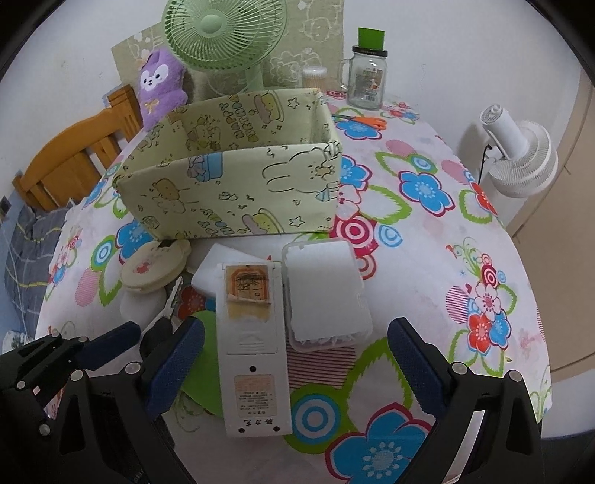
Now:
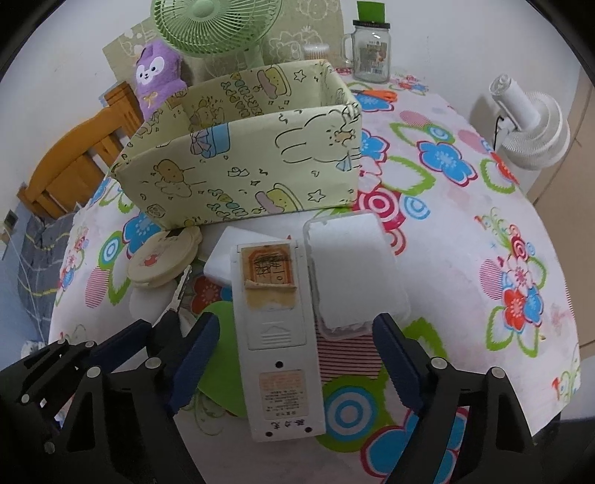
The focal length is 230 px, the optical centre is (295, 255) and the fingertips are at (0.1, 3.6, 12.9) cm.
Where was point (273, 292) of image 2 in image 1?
[251, 306]
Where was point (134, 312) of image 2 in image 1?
[124, 314]
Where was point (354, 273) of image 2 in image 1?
[323, 294]
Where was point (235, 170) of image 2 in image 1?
[225, 194]
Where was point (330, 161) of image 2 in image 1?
[311, 192]
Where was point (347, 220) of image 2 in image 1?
[322, 246]
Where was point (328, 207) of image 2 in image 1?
[307, 232]
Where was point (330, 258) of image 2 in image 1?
[303, 279]
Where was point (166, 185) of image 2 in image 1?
[162, 201]
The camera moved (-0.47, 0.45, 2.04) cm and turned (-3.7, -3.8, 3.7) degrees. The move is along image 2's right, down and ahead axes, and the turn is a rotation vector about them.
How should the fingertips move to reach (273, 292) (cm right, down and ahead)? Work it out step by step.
In image 1: (251, 306)
Lens distortion: small
Corrected for the turn = (251, 306) rotated by (3.7, 3.8, -3.7) degrees = (270, 292)
Parallax in x = 270 − 273 = -3 px, too small to triangulate
Depth ≈ 12.4 cm
Right of the camera = (x − centre x) × depth ÷ focal length = (273 − 295) × 12.4 ÷ 230 = -1.2 cm
Down from the camera = (y − centre y) × depth ÷ focal length = (292 − 255) × 12.4 ÷ 230 = 2.0 cm
Offset = (right, down, depth) − fingertips = (-1.2, 2.0, 12.4) − (0.1, 3.6, 12.9) = (-1.3, -1.6, -0.5) cm
Would the fingertips close on that exact spot? maybe
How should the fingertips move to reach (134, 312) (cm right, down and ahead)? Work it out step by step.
In image 1: (124, 314)
Lens distortion: too large to triangulate
Depth ≈ 16.3 cm
Right of the camera ≈ -14.4 cm
Down from the camera ≈ 5.2 cm
Offset = (right, down, depth) − fingertips = (-14.4, 5.2, 16.3) − (0.1, 3.6, 12.9) = (-14.5, 1.6, 3.4) cm
Would the fingertips close on that exact spot? no
